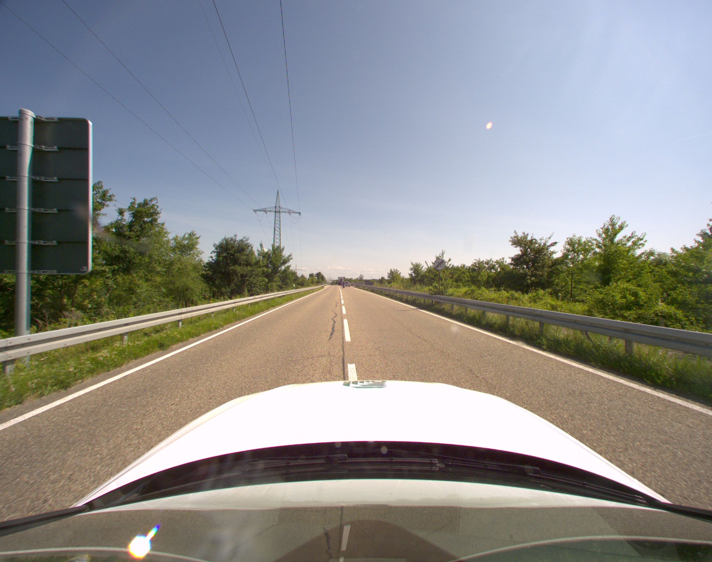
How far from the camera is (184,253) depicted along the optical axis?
3147 cm

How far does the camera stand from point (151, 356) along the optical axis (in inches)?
216

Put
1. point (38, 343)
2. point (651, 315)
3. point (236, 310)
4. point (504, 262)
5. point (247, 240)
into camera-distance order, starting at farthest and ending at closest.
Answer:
point (247, 240), point (504, 262), point (236, 310), point (651, 315), point (38, 343)

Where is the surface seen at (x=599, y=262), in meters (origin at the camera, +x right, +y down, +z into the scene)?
(12.92, -0.92, 14.42)

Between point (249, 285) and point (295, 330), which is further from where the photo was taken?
point (249, 285)

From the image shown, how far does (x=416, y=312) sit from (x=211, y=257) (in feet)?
90.8

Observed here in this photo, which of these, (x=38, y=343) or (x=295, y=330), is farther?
(x=295, y=330)

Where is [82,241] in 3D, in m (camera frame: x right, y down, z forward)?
(-5.85, -0.79, 5.60)

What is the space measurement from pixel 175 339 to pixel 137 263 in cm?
972

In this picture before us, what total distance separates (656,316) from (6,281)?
21.0 meters

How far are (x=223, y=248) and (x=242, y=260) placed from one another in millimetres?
2224

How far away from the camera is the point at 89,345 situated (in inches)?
208

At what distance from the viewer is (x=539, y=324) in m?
6.65

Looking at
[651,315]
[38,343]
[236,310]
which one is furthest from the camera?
[236,310]

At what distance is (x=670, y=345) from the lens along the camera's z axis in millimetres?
3970

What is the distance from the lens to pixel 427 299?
15.0 metres

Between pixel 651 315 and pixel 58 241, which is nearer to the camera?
pixel 58 241

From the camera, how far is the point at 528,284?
1733 centimetres

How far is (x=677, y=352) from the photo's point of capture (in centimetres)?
429

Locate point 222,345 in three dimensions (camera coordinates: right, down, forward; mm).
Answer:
(-3384, 1579, 6488)

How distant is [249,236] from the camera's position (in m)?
31.0

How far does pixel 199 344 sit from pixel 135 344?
1250 millimetres

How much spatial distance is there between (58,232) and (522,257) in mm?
21968
